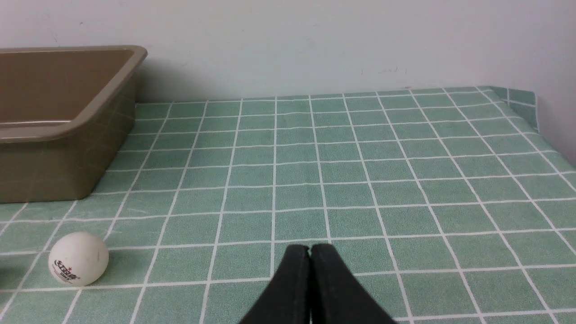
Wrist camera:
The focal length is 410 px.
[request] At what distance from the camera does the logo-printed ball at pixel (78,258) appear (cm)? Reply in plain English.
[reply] From the lens, the logo-printed ball at pixel (78,258) is about 29.5 centimeters away.
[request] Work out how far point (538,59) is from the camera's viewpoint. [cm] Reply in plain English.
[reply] Point (538,59) lies at roughly 57.6 centimeters from the camera.
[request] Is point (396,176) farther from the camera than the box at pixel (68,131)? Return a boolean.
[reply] true
